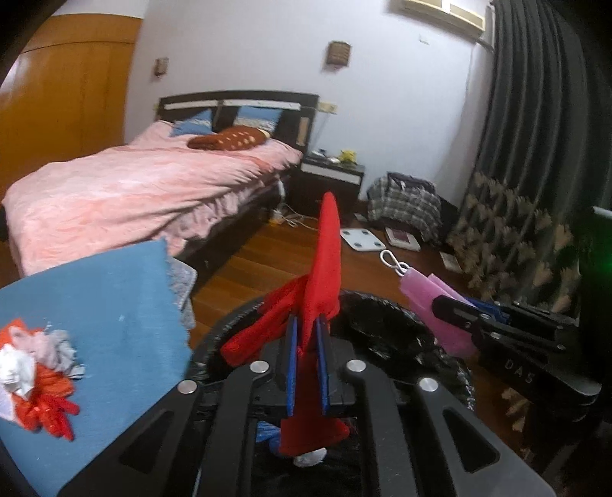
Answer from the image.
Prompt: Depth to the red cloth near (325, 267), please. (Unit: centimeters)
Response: ~13.1 cm.

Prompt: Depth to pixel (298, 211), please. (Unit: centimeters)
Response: ~188.7 cm.

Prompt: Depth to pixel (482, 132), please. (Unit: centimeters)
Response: ~139.0 cm.

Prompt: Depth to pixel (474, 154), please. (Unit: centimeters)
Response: ~157.5 cm.

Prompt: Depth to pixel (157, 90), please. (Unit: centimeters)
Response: ~186.2 cm.

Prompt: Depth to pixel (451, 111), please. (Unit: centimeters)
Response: ~145.6 cm.

